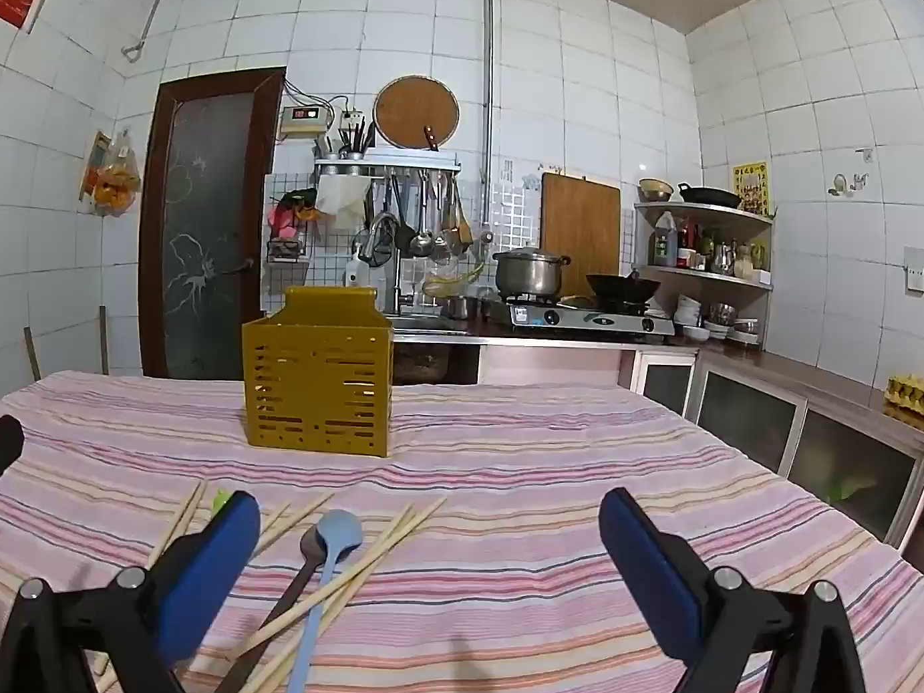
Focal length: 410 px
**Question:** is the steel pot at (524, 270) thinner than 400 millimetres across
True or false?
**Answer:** True

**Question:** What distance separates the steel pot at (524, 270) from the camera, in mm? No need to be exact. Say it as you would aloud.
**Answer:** One thousand three hundred seventy-nine millimetres

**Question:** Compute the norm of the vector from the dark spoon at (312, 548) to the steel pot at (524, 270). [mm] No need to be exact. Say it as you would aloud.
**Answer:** One thousand two hundred ninety-two millimetres

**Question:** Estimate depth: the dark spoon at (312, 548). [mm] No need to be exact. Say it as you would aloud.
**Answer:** Two hundred forty-seven millimetres

